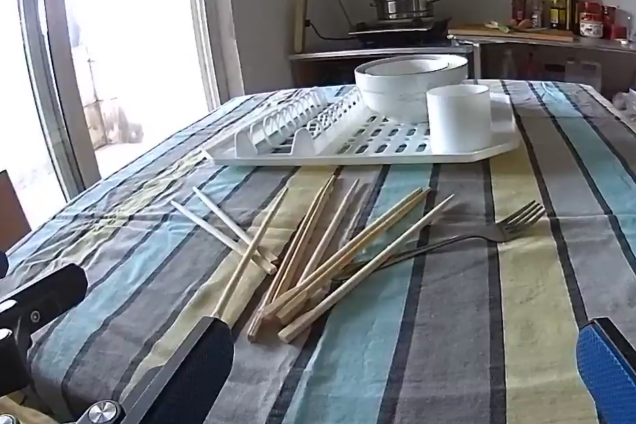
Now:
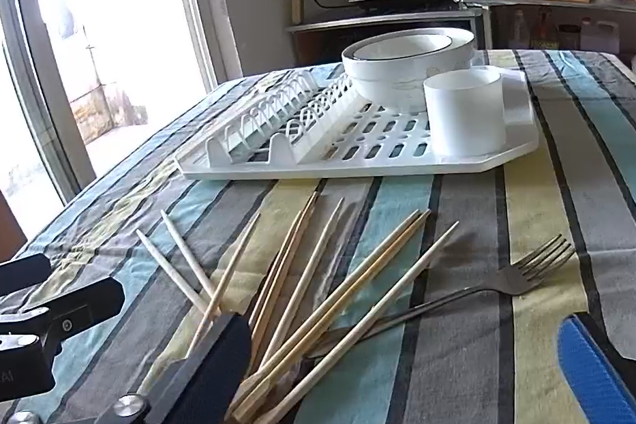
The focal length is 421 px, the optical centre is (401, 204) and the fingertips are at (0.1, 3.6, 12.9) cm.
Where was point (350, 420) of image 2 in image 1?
[373, 319]
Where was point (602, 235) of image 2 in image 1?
[569, 207]
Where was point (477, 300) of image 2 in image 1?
[470, 243]
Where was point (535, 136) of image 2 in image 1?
[516, 139]
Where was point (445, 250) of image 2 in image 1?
[443, 213]
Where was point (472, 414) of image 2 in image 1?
[469, 314]
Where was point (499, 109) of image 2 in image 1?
[487, 118]
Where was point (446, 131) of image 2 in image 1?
[444, 129]
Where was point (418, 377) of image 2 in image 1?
[425, 291]
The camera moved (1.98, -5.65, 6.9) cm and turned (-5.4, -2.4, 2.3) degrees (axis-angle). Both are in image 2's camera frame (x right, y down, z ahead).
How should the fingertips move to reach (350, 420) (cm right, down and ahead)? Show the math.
In image 1: (373, 319)
Lens distortion: too large to triangulate
Estimated depth ≈ 17.7 cm
Right of the camera ≈ -2.4 cm
Down from the camera ≈ 10.1 cm
Offset = (right, down, depth) - fingertips = (-2.4, 10.1, 17.7) - (0.1, 3.6, 12.9) = (-2.5, 6.5, 4.8) cm
Between the fingers? no
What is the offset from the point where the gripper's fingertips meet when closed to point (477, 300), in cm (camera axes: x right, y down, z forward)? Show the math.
In image 1: (470, 243)
Lens distortion: small
With the camera's turn undone = (470, 243) rotated by (5.4, 2.4, -2.3) degrees = (489, 200)
Disparity in y = 200 - 300 = -100 px
Pixels from centre = 200 - 204 = -4 px
Depth = (focal length * move down - pixels from centre * move ahead) / disparity = (421 * (-5.65) - (-4) * 6.9) / (-100) = (-2378.65 - (-27.6)) / (-100) = -2351.05 / (-100) = 23.5 cm
Right of the camera ≈ 4.4 cm
Down from the camera ≈ 5.5 cm
Offset = (right, down, depth) - fingertips = (4.4, 5.5, 23.5) - (0.1, 3.6, 12.9) = (4.3, 1.9, 10.6) cm
Between the fingers? no
